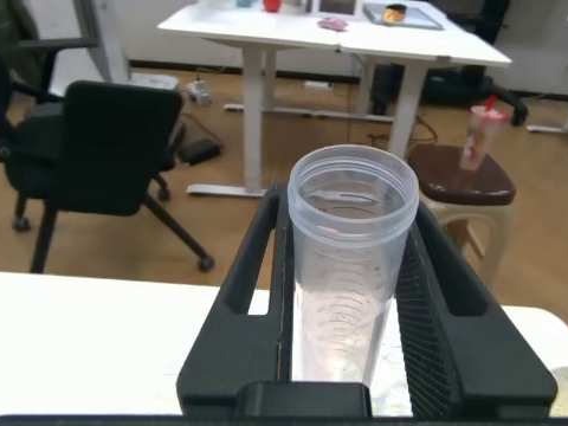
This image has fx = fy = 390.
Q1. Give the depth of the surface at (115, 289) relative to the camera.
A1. 1.4 ft

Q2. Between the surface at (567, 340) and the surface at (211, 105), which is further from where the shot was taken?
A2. the surface at (211, 105)

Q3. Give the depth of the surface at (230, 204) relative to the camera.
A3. 5.6 ft

